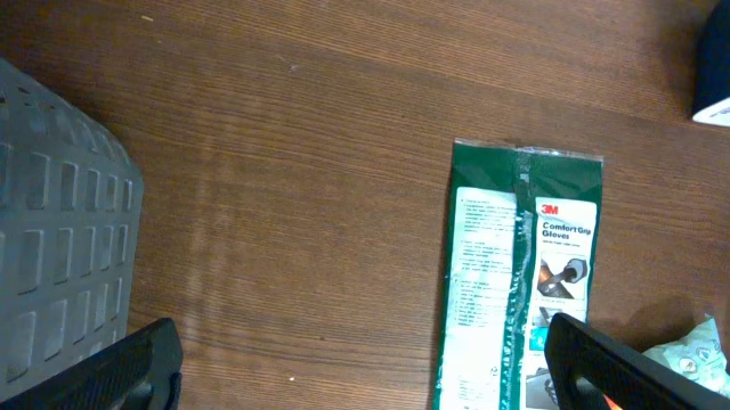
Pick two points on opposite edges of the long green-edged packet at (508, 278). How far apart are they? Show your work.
True size ≈ 13.0 cm
Edge pixels: (446, 274), (590, 285)
Size in pixels = √((590 - 446)² + (285 - 274)²) = 144 px
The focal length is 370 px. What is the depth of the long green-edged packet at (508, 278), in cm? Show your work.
Distance = focal length · true size / size in pixels = 370 · 13.0 / 144 = 33.4 cm
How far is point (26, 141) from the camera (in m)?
0.16
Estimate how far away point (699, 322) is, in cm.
35.3
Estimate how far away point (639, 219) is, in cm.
35.1
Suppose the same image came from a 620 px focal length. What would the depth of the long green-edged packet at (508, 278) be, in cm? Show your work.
Distance = focal length · true size / size in pixels = 620 · 13.0 / 144 = 56.0 cm
